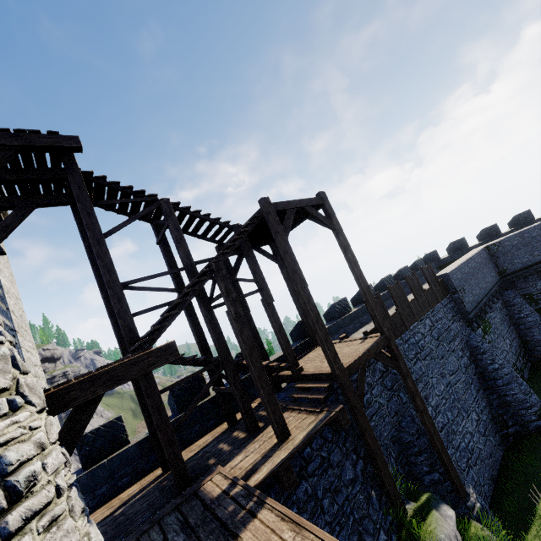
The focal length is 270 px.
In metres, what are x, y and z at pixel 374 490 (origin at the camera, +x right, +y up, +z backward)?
(3.01, -6.35, -7.80)

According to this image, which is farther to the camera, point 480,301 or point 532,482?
point 480,301

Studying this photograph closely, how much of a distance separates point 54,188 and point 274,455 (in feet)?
33.3

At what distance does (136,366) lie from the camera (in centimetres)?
462

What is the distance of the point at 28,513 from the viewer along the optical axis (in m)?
2.72

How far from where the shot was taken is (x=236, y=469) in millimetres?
6695

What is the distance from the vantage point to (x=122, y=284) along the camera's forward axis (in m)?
7.71

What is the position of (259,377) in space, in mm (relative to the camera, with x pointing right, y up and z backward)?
(-305, -2861, -7238)

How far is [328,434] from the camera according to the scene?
7707 mm

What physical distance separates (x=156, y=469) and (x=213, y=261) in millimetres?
7033

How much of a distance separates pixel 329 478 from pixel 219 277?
599 cm

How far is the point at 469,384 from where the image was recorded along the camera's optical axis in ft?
46.6

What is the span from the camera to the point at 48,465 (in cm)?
312

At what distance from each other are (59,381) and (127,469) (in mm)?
87162

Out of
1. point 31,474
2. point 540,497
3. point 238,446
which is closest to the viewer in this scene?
point 31,474

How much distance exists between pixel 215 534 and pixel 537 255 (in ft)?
88.3

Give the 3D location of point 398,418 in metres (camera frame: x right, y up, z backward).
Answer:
(5.02, -5.78, -10.59)

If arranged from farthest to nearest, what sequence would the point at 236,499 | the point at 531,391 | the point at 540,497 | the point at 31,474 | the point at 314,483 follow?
the point at 531,391
the point at 540,497
the point at 314,483
the point at 236,499
the point at 31,474

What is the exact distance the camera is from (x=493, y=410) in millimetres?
14422

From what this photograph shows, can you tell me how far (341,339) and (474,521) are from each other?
7089 mm

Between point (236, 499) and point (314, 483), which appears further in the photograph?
point (314, 483)

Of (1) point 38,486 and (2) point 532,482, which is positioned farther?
(2) point 532,482

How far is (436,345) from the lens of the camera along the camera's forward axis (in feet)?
45.1
